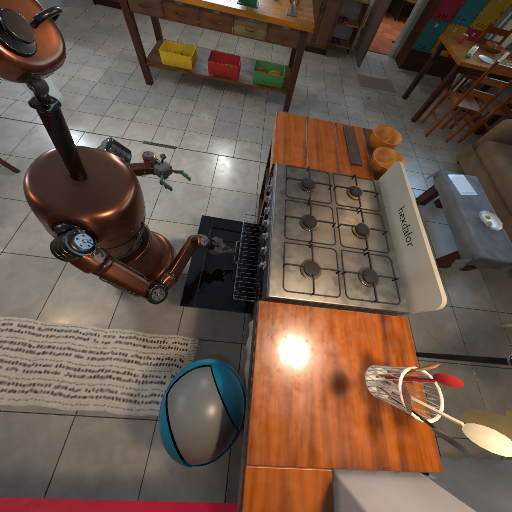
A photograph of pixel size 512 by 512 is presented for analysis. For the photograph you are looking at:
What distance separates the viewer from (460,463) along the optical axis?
4.268 feet

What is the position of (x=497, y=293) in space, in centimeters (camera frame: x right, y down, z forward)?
(252.8, 39.3, 199.8)

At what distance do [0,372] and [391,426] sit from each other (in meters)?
2.214

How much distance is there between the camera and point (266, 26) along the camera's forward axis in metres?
2.072

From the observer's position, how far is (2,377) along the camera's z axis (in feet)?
4.058

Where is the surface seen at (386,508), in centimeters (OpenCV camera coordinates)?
(30.9, 59.8, 45.2)

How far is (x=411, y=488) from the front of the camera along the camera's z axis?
0.529 metres

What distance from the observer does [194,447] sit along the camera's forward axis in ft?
2.305

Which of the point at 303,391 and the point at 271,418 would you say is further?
the point at 303,391

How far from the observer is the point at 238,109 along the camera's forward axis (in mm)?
2683

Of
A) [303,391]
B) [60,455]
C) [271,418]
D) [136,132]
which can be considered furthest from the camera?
[136,132]

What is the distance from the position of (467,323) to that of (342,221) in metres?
1.988

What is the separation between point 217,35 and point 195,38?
442 millimetres

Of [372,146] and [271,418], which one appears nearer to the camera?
[271,418]

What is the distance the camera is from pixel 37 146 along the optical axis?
1999 millimetres

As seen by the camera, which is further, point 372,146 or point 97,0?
point 97,0

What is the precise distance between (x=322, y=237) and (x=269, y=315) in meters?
0.433

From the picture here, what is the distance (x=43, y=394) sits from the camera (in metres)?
1.226

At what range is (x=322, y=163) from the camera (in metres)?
1.148

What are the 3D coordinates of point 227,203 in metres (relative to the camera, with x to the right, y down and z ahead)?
(-0.301, -0.555, 2.018)

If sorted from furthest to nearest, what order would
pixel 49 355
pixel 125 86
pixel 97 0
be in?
pixel 97 0, pixel 125 86, pixel 49 355

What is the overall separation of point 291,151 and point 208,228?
801mm
